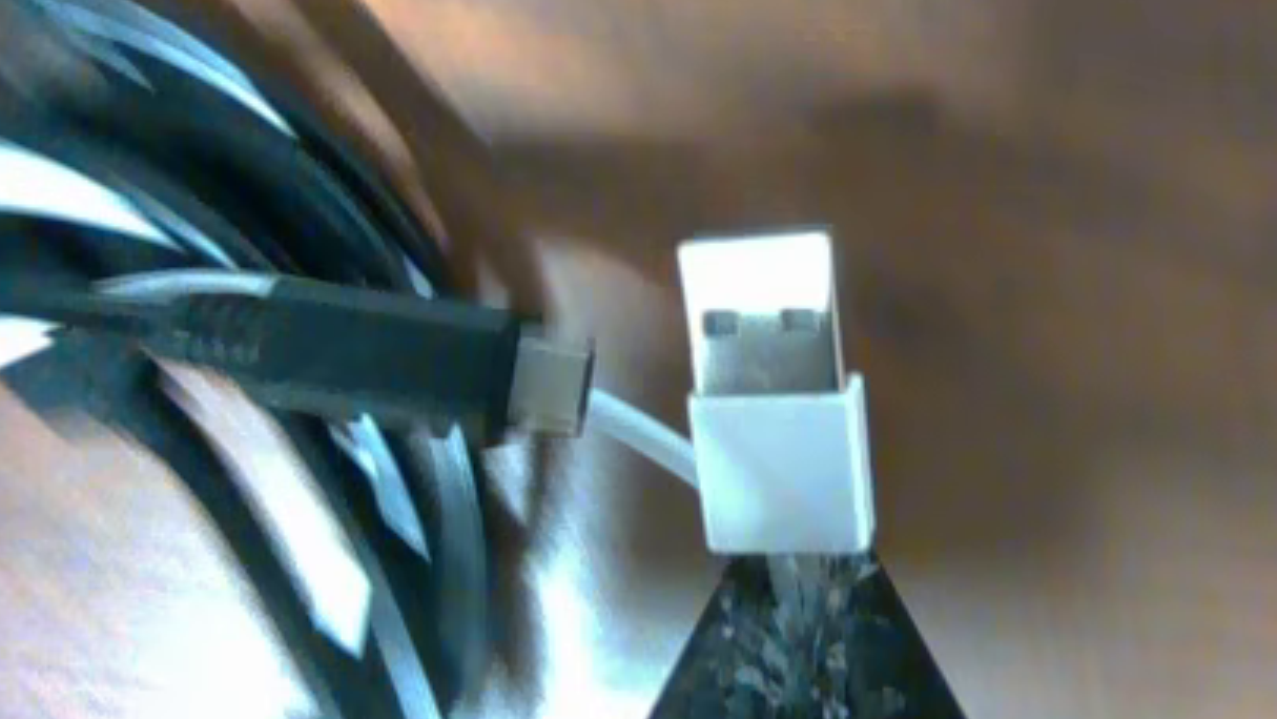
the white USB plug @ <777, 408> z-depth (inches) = 3.3
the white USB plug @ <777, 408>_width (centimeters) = 1.4
